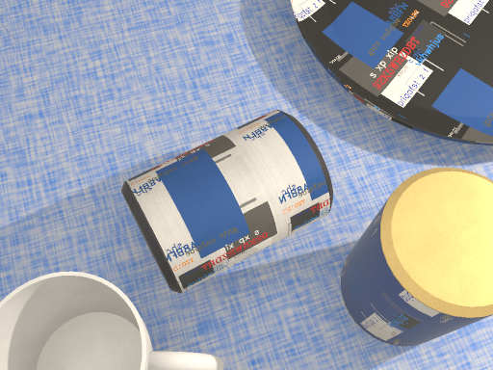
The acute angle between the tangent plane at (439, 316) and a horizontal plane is 89 degrees.
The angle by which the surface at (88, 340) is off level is 0 degrees.
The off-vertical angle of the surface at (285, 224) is 19 degrees.
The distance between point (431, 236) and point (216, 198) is 11.3 centimetres.
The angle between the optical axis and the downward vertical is 23 degrees.
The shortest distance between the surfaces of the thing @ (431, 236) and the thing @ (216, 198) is 2.4 centimetres.
